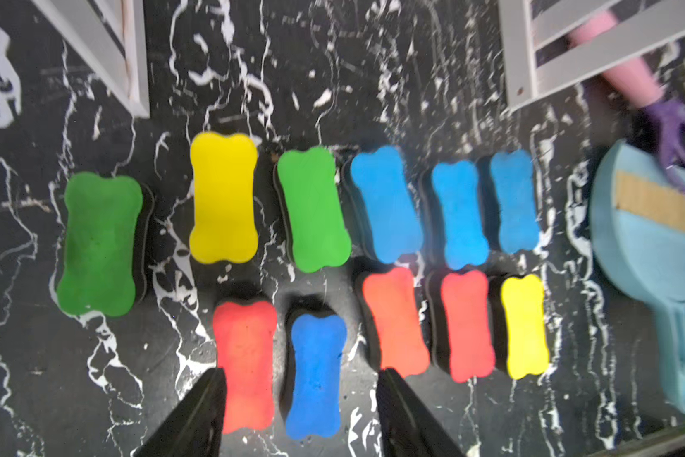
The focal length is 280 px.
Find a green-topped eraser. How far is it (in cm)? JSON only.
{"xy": [305, 172], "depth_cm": 17.4}
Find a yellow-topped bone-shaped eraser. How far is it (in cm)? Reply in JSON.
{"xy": [222, 156], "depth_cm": 16.4}
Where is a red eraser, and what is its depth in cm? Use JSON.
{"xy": [244, 324], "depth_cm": 16.4}
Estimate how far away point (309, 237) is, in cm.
17.4
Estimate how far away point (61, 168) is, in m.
0.163
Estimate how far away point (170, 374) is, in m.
0.174
